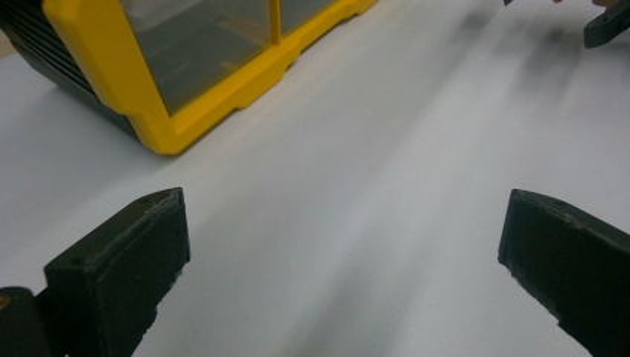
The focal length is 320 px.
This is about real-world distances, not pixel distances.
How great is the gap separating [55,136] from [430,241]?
0.276m

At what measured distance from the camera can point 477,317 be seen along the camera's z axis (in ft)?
0.572

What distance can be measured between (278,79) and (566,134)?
0.800 ft

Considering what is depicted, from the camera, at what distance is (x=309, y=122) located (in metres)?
0.258

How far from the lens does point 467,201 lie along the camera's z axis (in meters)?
0.219

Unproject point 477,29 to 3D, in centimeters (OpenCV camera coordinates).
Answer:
(18.0, -16.6, 35.5)

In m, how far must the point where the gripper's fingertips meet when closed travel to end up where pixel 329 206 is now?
0.100

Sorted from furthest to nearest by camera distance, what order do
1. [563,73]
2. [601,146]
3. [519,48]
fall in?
[519,48] → [563,73] → [601,146]

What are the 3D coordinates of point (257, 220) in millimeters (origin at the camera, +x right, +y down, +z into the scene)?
(-36, 26, 203)

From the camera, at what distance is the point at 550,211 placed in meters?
0.075

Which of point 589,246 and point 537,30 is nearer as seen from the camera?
point 589,246

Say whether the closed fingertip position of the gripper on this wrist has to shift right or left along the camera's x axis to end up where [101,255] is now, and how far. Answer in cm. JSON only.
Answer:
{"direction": "left", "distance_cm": 4.8}

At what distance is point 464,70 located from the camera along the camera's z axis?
0.310 m

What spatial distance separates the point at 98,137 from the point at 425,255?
0.800ft

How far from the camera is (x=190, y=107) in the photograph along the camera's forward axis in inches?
8.78

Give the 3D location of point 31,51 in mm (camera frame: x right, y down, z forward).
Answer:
(-190, -85, 215)

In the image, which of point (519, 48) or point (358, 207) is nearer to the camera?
point (358, 207)

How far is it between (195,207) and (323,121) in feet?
0.387

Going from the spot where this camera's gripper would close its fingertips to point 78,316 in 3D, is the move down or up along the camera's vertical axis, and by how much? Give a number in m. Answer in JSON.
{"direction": "down", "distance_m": 0.016}

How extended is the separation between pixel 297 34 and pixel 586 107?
0.262 metres

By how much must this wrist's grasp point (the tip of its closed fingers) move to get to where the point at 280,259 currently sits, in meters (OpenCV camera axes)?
(-0.030, 0.040, 0.076)

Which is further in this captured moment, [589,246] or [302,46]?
[302,46]

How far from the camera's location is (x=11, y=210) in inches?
7.84

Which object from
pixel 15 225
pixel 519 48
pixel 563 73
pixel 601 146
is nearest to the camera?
pixel 15 225

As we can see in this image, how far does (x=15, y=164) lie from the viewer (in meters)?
0.220

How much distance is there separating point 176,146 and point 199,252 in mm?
74

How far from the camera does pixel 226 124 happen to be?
9.92 inches
